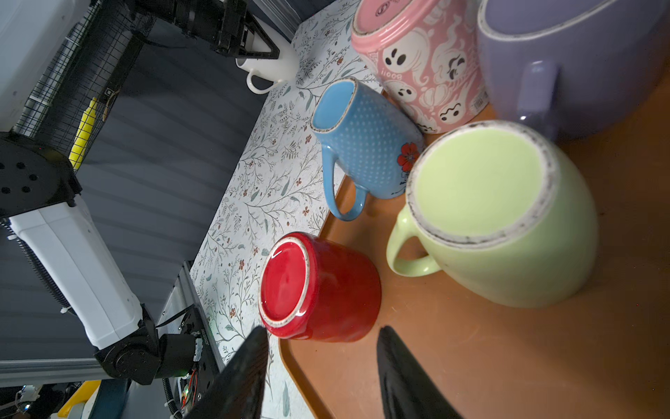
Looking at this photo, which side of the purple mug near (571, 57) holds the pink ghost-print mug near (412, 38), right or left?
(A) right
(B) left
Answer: B
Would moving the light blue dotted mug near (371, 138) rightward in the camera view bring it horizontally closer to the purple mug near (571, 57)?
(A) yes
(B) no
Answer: A
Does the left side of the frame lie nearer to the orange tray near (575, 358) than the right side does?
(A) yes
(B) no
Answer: B
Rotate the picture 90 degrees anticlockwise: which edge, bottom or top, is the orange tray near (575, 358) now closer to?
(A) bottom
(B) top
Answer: B
